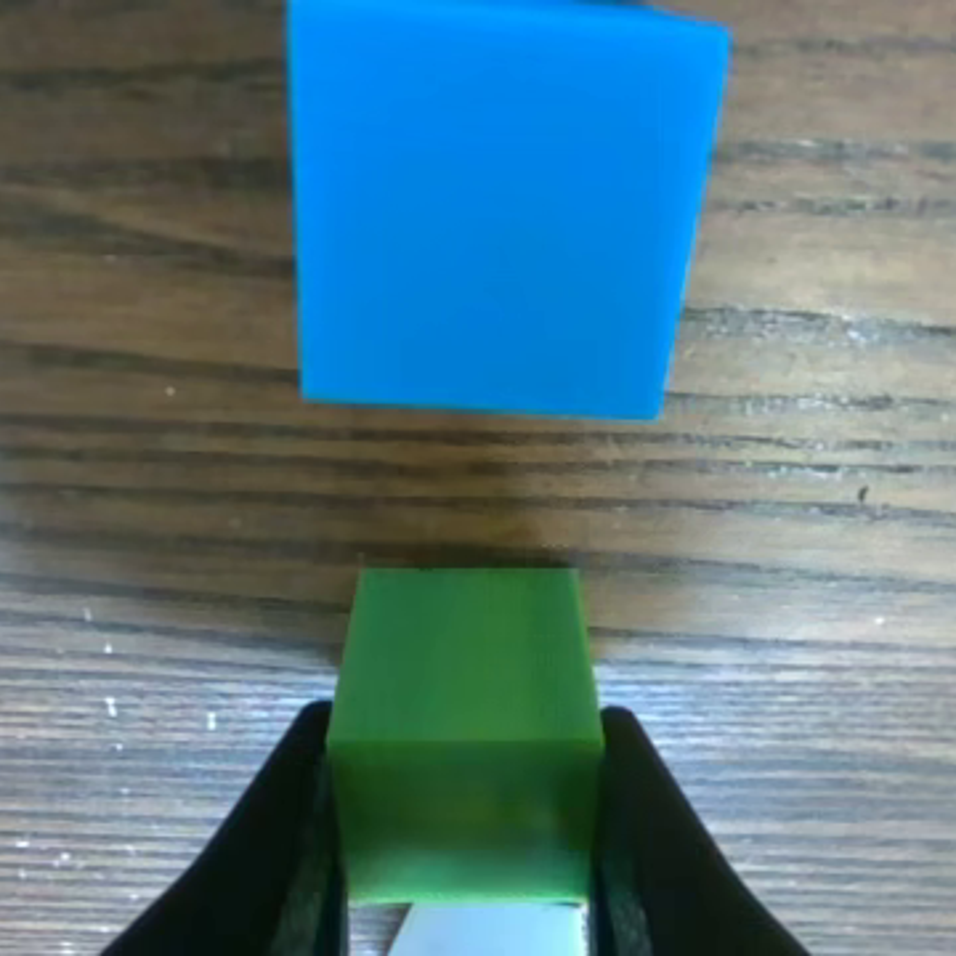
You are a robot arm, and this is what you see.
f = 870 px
(1) camera-relative depth of the green cube at 463,718 versus the blue cube at 511,118: farther or closer?
Solution: Farther.
(2) From what you can see, is the green cube at 463,718 too wide to fit between fingers opened to 1.4 centimeters? Yes or no?
Solution: Yes.
(3) For reaching the blue cube at 511,118, does the green cube at 463,718 go up or down in the picture?
Solution: Up.
